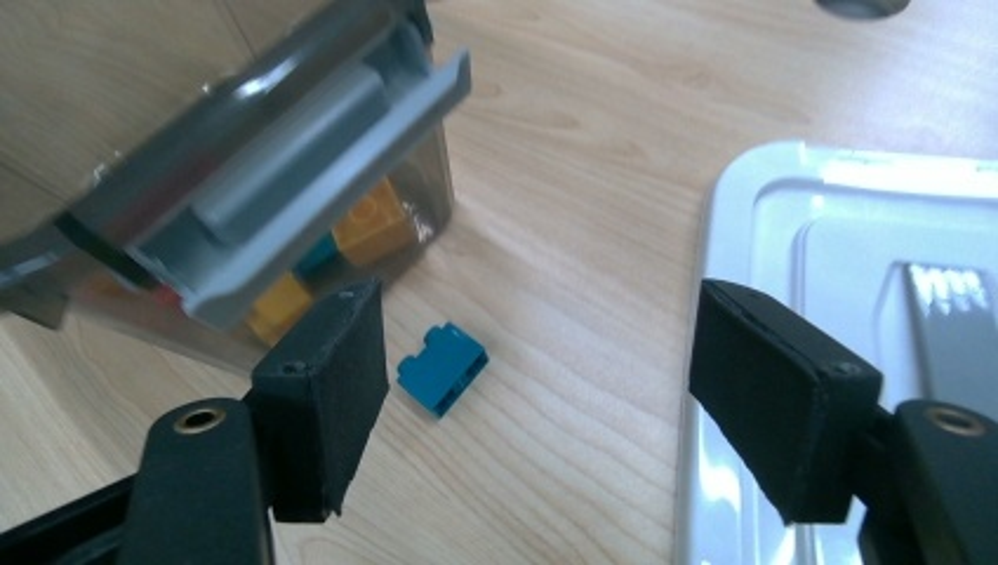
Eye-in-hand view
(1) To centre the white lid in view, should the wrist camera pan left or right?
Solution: right
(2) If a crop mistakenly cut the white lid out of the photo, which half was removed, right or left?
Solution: right
